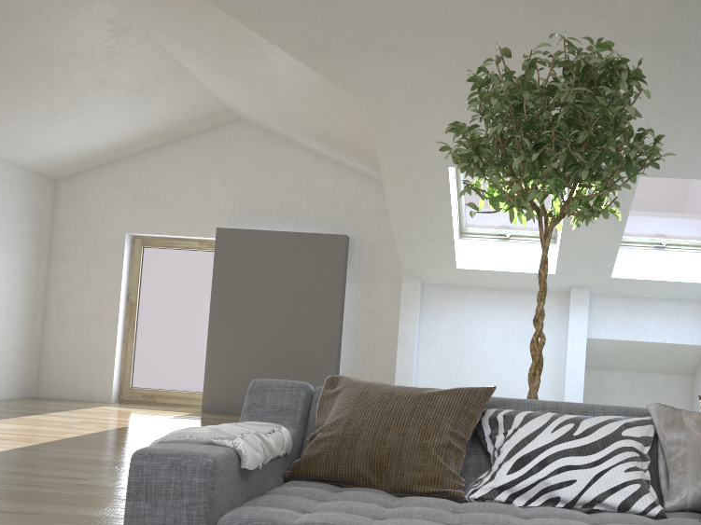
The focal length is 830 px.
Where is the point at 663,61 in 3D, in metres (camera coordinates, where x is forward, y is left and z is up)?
(5.71, -2.18, 1.41)

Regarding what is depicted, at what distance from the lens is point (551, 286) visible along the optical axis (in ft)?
29.1

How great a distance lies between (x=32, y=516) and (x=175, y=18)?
4.52 metres

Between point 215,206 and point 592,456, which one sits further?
point 215,206

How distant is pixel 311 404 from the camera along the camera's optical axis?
270 cm

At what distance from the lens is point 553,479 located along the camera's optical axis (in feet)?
7.10

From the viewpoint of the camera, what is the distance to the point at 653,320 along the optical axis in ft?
28.6

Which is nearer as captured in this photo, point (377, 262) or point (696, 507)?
point (696, 507)

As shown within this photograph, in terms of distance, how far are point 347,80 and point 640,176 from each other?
8.50 feet

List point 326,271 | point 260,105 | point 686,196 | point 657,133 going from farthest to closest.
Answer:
point 326,271
point 260,105
point 686,196
point 657,133

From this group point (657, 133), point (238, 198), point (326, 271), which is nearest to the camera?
point (657, 133)

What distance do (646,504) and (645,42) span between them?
427cm

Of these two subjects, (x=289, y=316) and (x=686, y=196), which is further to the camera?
(x=289, y=316)

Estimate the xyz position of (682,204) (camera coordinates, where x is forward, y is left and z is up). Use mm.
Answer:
(7812, -3220, 573)

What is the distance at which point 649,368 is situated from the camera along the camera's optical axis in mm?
9353

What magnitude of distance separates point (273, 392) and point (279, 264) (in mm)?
7510

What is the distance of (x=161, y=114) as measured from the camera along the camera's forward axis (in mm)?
10100

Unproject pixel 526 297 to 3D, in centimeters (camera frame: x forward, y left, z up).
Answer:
(903, -195, -39)

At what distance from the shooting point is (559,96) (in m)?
2.77

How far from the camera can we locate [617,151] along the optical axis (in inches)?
114

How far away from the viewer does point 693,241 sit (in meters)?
8.34

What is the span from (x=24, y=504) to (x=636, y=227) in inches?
251

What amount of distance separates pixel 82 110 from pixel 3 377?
130 inches
